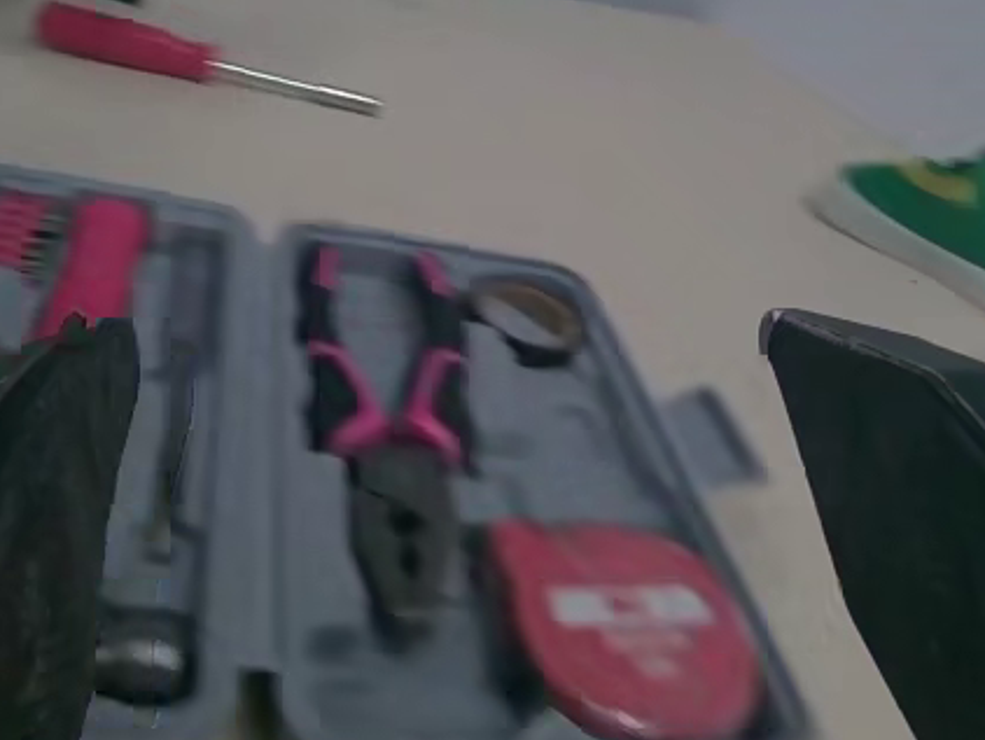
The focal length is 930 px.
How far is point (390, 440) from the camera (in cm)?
25.3
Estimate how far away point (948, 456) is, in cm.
6.9
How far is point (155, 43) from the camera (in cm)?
45.4
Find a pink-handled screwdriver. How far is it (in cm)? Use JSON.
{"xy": [75, 31], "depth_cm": 44.2}
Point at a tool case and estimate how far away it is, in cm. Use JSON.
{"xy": [573, 442], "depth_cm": 28.6}
